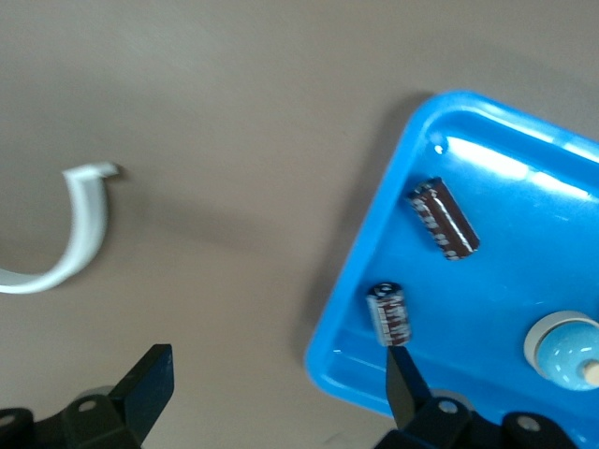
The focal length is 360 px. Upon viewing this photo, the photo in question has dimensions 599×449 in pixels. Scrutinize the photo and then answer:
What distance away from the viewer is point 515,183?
0.285 meters

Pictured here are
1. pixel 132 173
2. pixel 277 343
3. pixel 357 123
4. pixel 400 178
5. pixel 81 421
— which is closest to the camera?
pixel 81 421

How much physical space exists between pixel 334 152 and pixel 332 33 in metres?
0.086

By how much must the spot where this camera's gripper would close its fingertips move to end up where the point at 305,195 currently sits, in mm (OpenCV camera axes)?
(13, -90, 134)

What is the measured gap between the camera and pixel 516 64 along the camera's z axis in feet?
0.866

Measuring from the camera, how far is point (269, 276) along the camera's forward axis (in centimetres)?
31.9

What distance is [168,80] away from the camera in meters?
0.280

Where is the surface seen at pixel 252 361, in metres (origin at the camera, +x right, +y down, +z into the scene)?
(-0.048, 0.126, 0.343)

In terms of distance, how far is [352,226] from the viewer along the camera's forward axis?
0.995 ft

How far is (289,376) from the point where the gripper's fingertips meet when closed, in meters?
0.198

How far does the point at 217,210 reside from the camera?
0.306m

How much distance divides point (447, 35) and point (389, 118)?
0.070m

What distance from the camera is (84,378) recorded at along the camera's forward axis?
359 mm

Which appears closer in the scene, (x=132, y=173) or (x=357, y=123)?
(x=357, y=123)

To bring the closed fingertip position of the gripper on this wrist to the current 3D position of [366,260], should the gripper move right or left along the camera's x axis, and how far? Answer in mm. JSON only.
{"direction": "right", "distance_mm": 59}

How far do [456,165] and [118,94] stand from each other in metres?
0.272

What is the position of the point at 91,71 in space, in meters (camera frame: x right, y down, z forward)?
(-0.165, -0.123, 0.281)

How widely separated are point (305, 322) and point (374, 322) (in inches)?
2.54

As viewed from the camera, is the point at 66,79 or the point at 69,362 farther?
the point at 69,362

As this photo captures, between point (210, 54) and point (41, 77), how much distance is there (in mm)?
137

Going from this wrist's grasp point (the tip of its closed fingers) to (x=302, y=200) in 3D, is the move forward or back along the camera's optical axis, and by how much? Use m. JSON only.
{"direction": "forward", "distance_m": 0.135}

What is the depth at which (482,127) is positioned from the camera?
260 mm

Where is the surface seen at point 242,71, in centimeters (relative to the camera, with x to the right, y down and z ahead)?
(-4.5, -12.0, 27.6)

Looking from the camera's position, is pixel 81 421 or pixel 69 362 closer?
pixel 81 421

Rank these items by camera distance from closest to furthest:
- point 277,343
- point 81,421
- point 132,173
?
point 81,421 → point 132,173 → point 277,343

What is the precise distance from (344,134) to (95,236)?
8.86 inches

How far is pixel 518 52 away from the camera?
262mm
